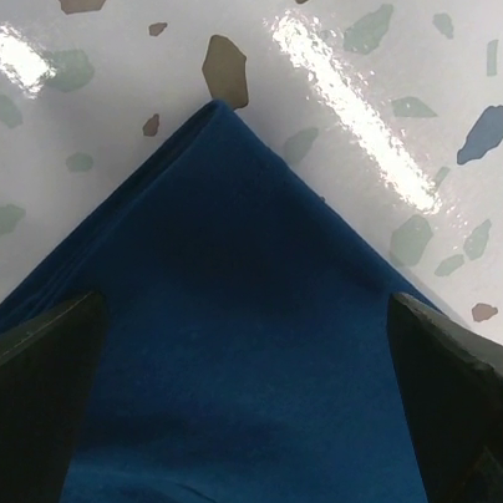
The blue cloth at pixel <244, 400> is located 5.1 centimeters from the end effector's fingertips.
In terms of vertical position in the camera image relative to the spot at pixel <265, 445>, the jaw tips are further up.
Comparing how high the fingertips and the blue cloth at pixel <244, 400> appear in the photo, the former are higher.
